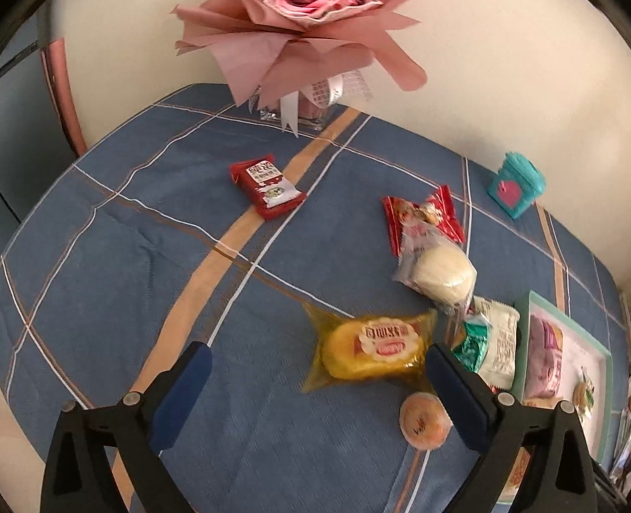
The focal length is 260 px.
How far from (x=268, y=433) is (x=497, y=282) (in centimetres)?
28.9

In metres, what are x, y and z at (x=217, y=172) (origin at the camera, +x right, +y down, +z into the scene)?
(-0.120, -0.105, 0.291)

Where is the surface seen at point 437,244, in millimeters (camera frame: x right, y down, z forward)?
(106, -12, 208)

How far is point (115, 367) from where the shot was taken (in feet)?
0.503

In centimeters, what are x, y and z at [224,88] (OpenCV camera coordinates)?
(-20.0, -37.6, 45.9)

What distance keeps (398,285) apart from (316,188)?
5.64 inches

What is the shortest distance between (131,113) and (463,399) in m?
1.028

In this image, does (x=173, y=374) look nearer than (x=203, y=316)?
Yes

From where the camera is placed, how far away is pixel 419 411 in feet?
0.505

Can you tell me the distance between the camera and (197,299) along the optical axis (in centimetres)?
20.1

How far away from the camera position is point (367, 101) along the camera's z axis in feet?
1.377

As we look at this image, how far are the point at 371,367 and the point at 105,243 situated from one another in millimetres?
289

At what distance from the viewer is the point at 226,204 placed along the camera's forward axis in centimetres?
26.3

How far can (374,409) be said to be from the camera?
17.0cm

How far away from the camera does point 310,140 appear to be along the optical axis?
1.149 ft

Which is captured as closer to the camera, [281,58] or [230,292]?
[230,292]

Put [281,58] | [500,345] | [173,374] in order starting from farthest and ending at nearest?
1. [281,58]
2. [500,345]
3. [173,374]

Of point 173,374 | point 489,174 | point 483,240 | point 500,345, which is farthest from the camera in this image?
point 489,174

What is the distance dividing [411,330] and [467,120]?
0.420 metres

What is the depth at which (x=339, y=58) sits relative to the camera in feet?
0.689

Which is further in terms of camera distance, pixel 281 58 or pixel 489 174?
pixel 489 174

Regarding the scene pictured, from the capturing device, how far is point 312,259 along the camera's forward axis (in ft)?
0.784

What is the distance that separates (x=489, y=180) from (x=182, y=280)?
1.643 ft
